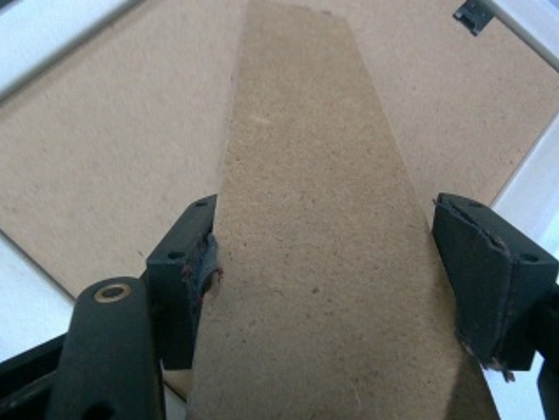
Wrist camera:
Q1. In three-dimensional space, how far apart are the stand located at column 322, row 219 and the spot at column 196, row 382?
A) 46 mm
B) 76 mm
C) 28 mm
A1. A)

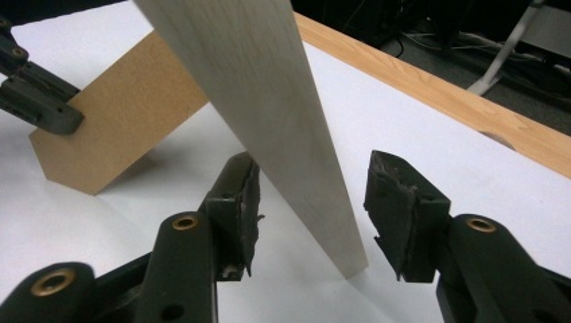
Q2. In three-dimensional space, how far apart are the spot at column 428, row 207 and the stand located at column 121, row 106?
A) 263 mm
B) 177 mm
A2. B)

